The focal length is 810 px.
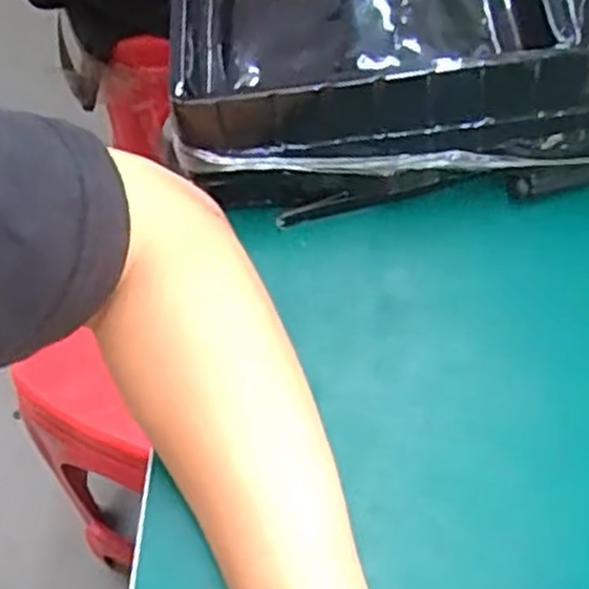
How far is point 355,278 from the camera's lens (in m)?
0.41

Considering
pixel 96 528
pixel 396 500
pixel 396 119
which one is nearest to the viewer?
pixel 396 500

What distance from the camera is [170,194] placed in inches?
14.09

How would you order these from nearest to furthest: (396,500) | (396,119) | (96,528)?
(396,500) < (396,119) < (96,528)

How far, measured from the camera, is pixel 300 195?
16.54 inches

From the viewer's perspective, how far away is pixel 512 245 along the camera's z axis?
0.42 metres

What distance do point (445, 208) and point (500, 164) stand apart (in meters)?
0.04

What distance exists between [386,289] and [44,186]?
18.2cm

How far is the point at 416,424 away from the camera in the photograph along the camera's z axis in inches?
14.73

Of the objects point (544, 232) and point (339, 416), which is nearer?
point (339, 416)

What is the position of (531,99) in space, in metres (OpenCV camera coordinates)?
(0.112, -0.090, 0.385)

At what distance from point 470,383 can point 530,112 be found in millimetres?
132

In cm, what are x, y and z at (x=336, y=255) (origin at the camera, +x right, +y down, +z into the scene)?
(2.3, -1.9, 42.1)

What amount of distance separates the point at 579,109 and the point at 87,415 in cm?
49.1

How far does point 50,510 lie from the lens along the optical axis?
113.8 cm

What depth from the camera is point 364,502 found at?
0.35 m

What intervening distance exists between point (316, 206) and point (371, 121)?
0.06m

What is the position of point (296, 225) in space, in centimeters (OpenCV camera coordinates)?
(0.2, -3.5, 42.7)

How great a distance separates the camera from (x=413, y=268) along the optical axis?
0.42m

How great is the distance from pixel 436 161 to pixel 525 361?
0.357 feet

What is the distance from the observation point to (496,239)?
0.42 meters

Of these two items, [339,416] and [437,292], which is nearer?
[339,416]
